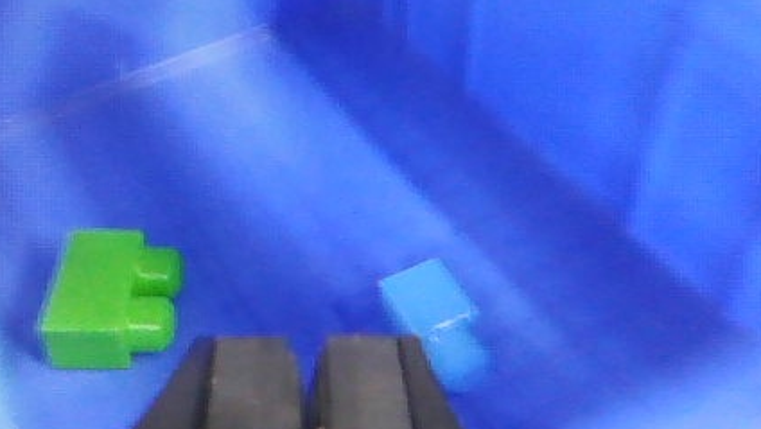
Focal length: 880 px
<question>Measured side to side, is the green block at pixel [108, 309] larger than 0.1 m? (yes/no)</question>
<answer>no</answer>
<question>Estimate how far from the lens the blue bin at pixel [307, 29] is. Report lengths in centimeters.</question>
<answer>59.0</answer>
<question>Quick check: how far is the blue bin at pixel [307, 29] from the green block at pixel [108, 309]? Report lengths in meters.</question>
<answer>0.262</answer>
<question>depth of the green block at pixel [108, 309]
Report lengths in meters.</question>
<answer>0.398</answer>
